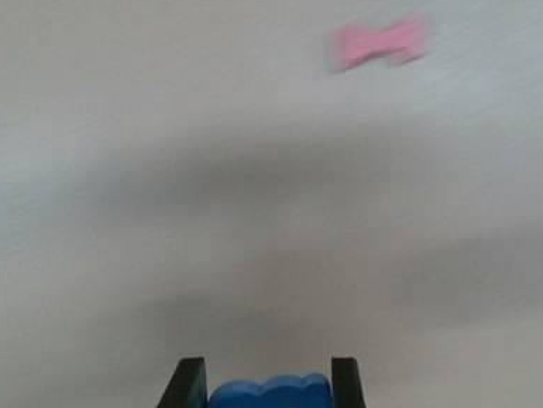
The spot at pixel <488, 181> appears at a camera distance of 8.6 in.
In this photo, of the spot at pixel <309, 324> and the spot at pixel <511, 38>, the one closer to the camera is the spot at pixel <511, 38>.
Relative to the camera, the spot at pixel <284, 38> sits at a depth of 8.8 in.
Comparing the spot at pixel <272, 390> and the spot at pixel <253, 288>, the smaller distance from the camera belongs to the spot at pixel <272, 390>.
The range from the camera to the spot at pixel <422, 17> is 8.3 in.
